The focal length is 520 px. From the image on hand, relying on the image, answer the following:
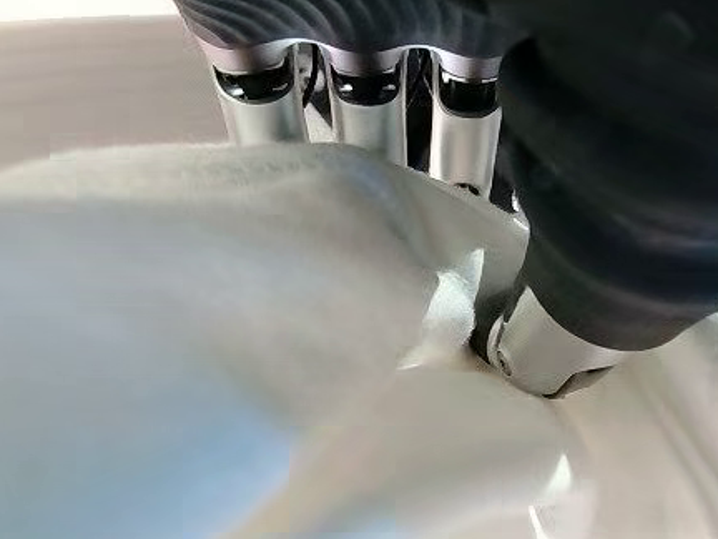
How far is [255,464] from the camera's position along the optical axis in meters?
0.083

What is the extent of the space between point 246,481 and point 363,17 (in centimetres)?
7.4

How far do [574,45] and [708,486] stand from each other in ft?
0.247

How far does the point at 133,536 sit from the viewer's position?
79mm

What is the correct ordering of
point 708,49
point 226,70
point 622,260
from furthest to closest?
point 226,70 → point 622,260 → point 708,49

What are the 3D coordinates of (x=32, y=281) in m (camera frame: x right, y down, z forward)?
(-0.062, 0.003, 0.107)

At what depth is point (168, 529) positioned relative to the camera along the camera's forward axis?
80 millimetres

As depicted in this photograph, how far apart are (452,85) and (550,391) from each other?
66 millimetres

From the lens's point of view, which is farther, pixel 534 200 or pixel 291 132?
pixel 291 132

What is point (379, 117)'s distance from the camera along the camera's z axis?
0.108m

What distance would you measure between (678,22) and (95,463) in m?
0.088

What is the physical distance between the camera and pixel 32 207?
110mm

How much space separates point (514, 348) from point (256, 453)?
45 mm

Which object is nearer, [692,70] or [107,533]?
[692,70]

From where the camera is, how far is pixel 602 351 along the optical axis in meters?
0.076

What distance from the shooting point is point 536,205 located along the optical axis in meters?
0.066

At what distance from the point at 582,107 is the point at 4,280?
4.15 inches

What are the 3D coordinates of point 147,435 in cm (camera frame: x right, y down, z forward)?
(-3.1, 2.5, 8.0)

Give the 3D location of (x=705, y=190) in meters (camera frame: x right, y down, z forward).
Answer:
(0.032, -0.007, 0.047)

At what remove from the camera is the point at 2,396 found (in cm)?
9.6

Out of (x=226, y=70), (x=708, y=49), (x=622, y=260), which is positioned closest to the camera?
(x=708, y=49)

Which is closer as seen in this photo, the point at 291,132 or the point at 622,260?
the point at 622,260

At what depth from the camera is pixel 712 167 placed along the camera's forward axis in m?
0.046
